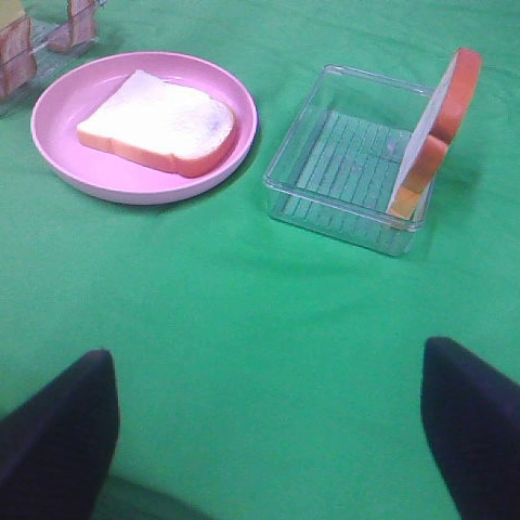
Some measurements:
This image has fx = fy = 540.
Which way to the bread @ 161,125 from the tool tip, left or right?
Horizontally, the bread @ 161,125 is offset from the gripper to the left.
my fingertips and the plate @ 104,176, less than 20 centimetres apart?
nope
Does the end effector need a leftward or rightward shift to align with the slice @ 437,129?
The lateral correction needed for the slice @ 437,129 is to the right.
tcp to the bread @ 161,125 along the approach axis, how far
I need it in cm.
For the fingertips to be even with the bread @ 161,125, the arm must advance 40.3 centimetres.
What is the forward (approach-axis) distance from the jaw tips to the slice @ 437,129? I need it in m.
The approach-axis offset between the TCP and the slice @ 437,129 is 0.297 metres.
